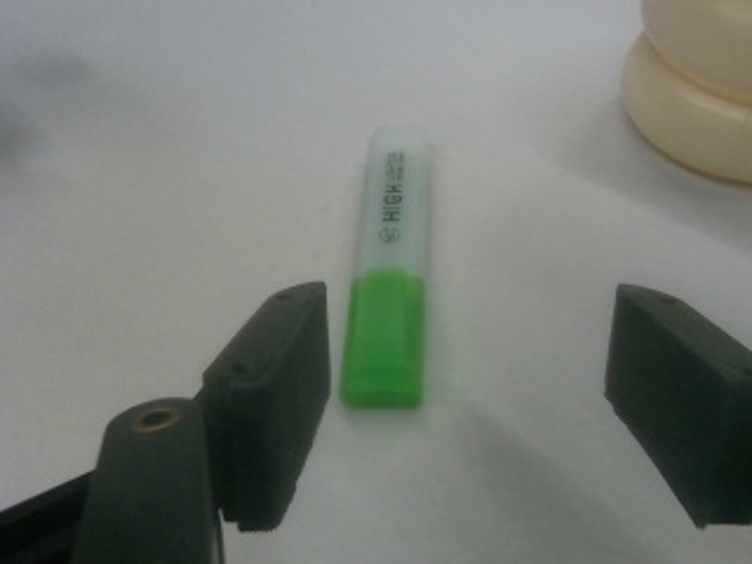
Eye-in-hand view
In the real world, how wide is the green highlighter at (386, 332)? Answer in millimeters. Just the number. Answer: 24
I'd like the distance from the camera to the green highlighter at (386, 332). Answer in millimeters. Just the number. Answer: 156
